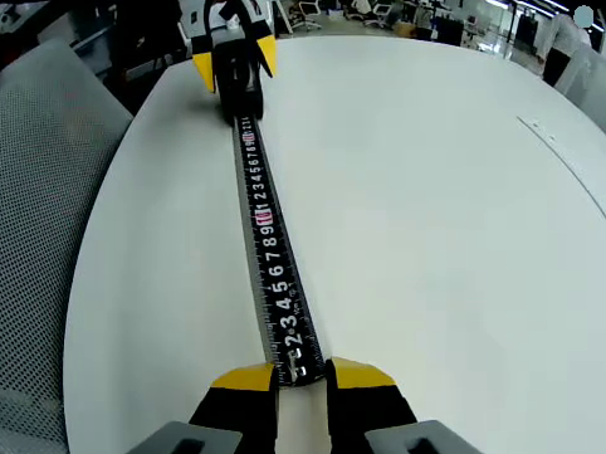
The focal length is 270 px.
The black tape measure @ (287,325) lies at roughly 12.6 cm from the camera.
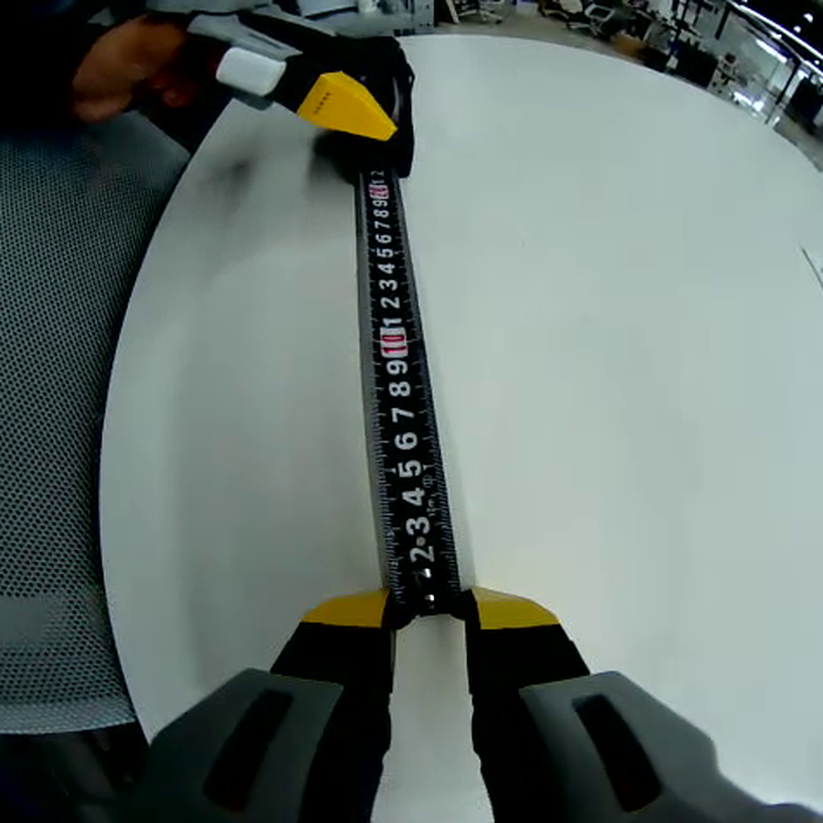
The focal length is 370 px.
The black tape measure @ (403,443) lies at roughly 12.4 cm from the camera.
